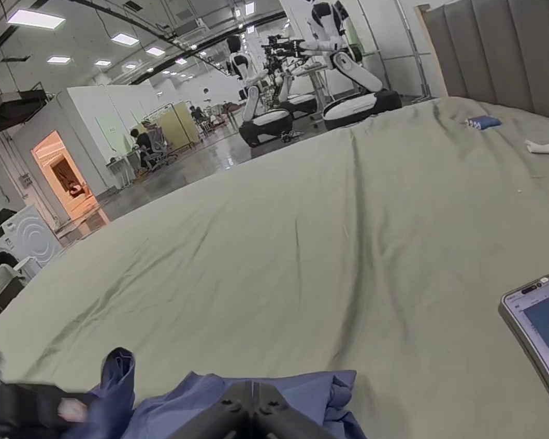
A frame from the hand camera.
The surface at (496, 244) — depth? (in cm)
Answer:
27.6 cm.
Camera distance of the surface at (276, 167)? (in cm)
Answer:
86.7 cm.
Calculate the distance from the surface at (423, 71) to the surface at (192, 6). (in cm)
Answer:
712.7 cm.
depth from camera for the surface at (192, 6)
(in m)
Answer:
6.891 m.
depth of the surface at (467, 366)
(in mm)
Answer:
179 mm.
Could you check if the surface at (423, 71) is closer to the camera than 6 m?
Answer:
Yep.
